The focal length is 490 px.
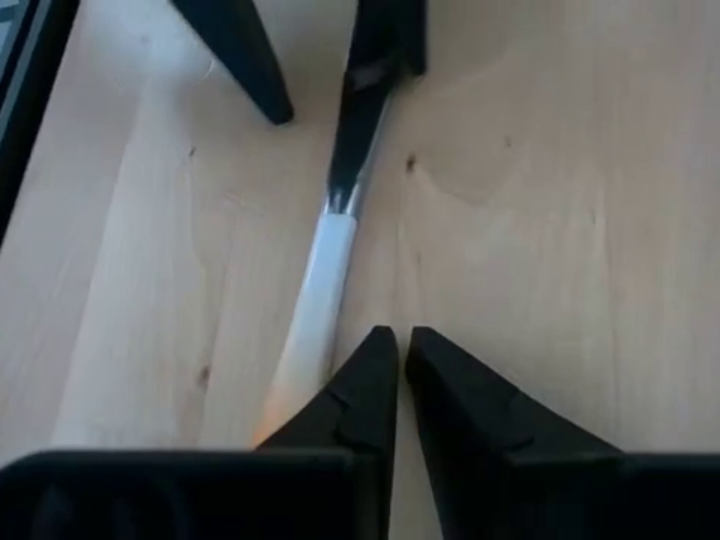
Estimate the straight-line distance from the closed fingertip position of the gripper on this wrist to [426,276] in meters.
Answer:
0.017

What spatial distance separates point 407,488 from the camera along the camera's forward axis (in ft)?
0.321

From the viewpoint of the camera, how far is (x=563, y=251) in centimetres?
10.0

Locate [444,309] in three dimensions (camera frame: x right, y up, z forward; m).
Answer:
(0.018, -0.009, 0.105)

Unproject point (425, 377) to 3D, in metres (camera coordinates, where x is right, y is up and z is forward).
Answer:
(0.012, -0.020, 0.092)

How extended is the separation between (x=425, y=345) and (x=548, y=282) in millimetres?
29

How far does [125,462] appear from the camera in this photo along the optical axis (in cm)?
3.5

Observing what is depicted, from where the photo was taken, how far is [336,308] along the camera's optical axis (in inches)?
4.39

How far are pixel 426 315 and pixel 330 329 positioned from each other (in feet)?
0.071

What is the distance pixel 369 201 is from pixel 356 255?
14mm

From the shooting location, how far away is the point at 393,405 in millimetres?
80

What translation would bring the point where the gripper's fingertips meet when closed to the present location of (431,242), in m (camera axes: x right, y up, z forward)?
(0.004, 0.024, 0.001)

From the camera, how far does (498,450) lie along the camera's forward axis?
62 millimetres

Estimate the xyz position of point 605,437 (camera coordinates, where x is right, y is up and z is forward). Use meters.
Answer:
(0.045, -0.031, 0.089)

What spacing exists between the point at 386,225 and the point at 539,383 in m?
0.048

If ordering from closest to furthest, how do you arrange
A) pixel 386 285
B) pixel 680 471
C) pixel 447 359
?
1. pixel 680 471
2. pixel 447 359
3. pixel 386 285

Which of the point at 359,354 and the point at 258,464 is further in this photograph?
the point at 359,354

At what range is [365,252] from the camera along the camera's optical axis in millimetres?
115

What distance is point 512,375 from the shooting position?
98 mm

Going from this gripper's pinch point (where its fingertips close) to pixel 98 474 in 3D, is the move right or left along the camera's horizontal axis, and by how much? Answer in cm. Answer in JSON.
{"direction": "left", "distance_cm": 3.0}

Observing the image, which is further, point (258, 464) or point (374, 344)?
point (374, 344)

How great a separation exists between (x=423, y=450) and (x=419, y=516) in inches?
0.49

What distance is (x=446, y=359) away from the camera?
8.9cm

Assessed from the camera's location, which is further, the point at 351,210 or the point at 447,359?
the point at 351,210

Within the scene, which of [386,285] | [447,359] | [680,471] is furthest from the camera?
[386,285]
